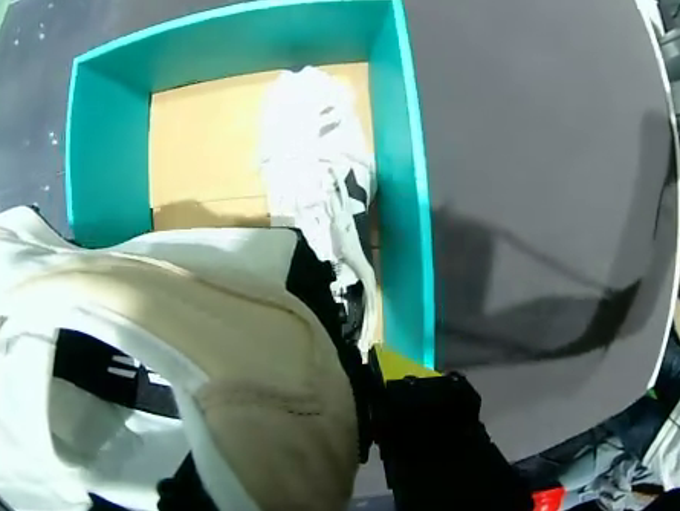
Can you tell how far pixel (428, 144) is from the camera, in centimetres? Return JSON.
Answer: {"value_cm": 34.1}
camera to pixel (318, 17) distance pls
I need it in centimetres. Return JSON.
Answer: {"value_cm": 21.3}
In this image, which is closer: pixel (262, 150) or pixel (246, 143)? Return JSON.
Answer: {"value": "pixel (262, 150)"}
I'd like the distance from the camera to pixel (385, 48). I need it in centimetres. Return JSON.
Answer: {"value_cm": 23.4}
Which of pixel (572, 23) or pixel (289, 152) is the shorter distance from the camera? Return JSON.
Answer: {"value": "pixel (289, 152)"}
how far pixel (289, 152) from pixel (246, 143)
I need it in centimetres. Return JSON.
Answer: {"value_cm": 10.3}
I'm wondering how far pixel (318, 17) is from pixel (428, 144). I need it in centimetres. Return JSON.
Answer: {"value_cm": 18.9}
